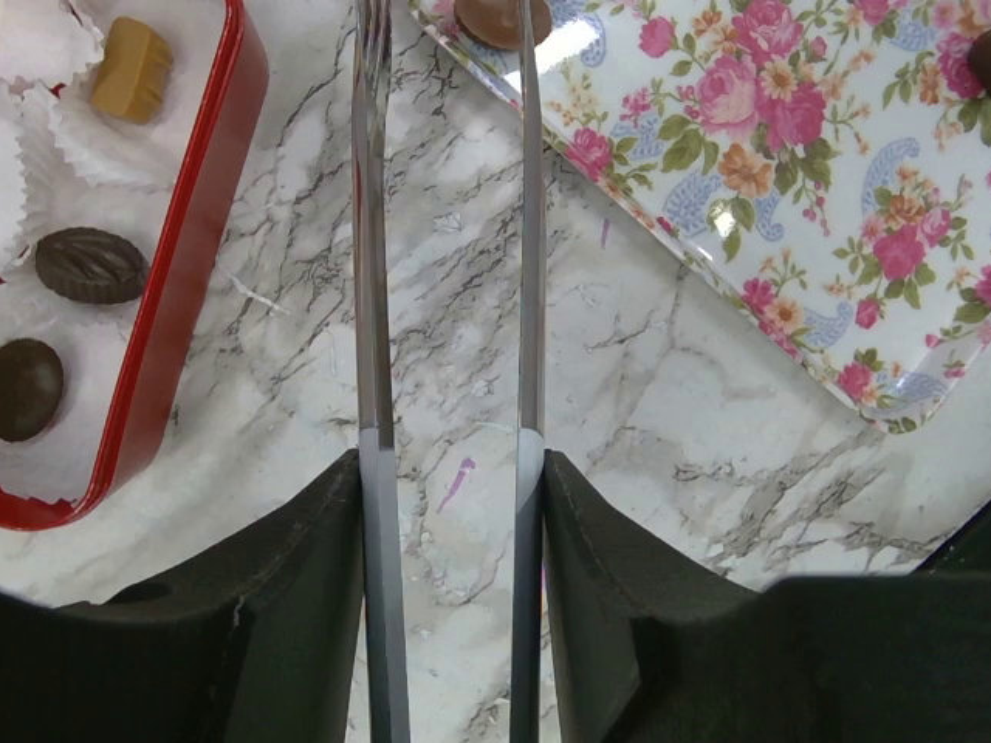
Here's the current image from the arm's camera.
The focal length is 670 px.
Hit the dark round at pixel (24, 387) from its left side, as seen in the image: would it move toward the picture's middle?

yes

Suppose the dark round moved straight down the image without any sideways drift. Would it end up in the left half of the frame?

yes

